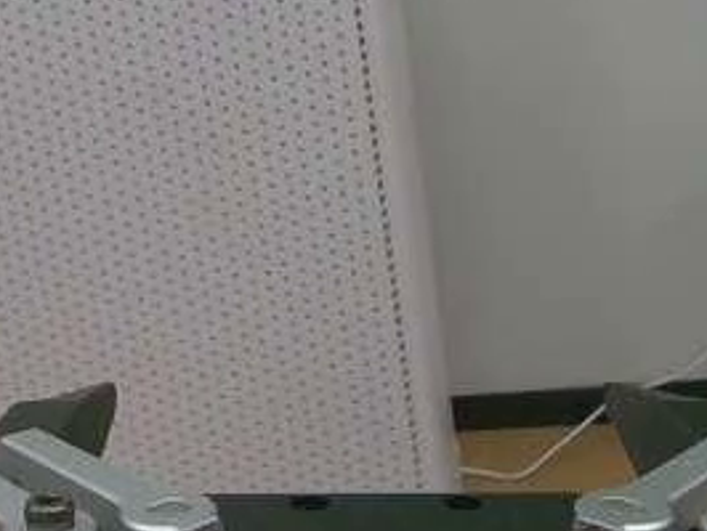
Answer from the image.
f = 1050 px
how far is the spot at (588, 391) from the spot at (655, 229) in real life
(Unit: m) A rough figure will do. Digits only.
0.3
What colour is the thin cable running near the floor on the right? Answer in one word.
White
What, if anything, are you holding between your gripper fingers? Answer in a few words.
Nothing, the gripper is open.
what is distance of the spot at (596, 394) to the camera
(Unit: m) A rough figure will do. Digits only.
1.6
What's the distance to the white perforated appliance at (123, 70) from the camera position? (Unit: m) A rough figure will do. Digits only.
1.0
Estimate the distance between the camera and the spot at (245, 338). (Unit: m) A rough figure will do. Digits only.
1.1
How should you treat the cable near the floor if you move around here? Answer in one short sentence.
Keep clear of it so you don't snag or pull it.
